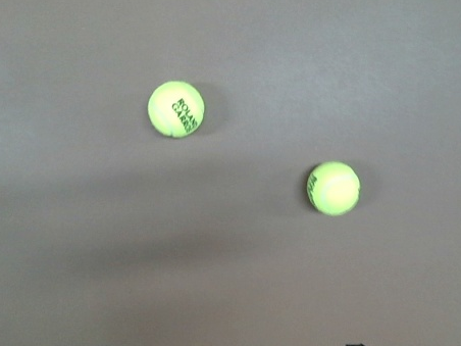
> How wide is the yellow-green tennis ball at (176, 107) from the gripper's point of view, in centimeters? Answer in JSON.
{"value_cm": 6.7}
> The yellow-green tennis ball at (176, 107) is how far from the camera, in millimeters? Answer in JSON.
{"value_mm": 472}
